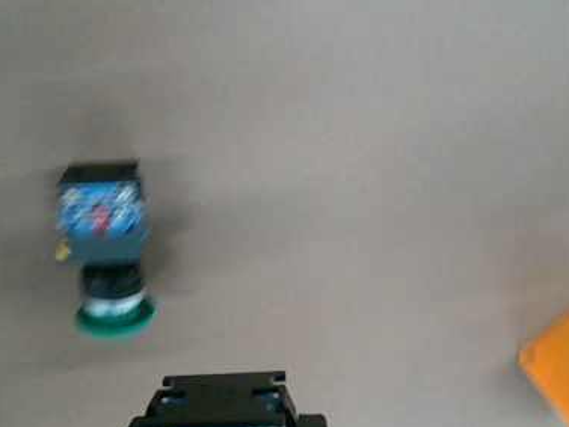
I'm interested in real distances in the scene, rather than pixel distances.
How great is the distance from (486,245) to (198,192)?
0.160 meters

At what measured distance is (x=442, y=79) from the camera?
0.278 metres

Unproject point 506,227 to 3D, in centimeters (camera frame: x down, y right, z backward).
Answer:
(0.8, 12.0, -32.0)

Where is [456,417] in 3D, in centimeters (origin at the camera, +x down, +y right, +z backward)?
(13.3, 11.2, -37.9)

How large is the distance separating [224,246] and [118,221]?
0.063 meters

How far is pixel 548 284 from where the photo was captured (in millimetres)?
341

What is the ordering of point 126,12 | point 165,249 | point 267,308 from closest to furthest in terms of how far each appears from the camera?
point 126,12, point 165,249, point 267,308

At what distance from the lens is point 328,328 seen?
333mm

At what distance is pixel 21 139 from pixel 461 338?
0.869 ft

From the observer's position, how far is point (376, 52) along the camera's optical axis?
10.58 inches

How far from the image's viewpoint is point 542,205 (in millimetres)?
317

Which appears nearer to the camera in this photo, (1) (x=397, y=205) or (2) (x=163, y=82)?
(2) (x=163, y=82)

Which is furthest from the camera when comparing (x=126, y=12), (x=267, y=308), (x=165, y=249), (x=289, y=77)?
(x=267, y=308)

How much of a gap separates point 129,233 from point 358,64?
0.424ft

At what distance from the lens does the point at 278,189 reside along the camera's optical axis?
0.954 feet

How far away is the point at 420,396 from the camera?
36.6cm

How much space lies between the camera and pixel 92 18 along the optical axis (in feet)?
0.805

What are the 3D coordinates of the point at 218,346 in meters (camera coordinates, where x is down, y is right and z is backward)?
(0.075, -0.038, -0.328)

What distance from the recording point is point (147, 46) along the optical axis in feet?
0.831

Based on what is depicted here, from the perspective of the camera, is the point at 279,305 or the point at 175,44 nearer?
the point at 175,44

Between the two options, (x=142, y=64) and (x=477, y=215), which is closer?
(x=142, y=64)

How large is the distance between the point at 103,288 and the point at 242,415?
0.155 m

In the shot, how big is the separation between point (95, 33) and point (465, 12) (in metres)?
0.163
